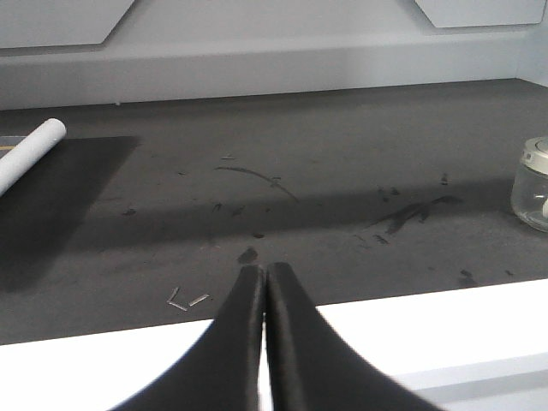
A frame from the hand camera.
Does reaching the lid mean moving the hand left or right?
right
How far does the arm still need to advance before the fingertips are even with the lid (inches)? Round it.
12in
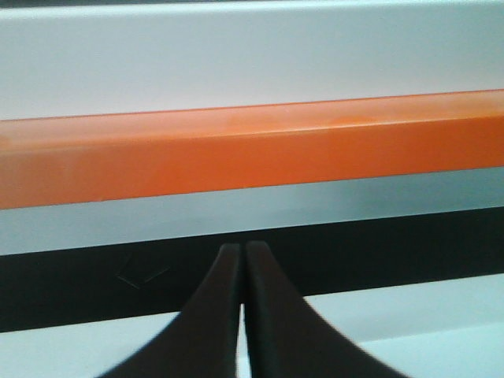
Does reaching the orange bar mean moving the hand left or right?
left
How far does the arm still need to advance before the fingertips are even with the orange bar (inches)? Round it.
1in
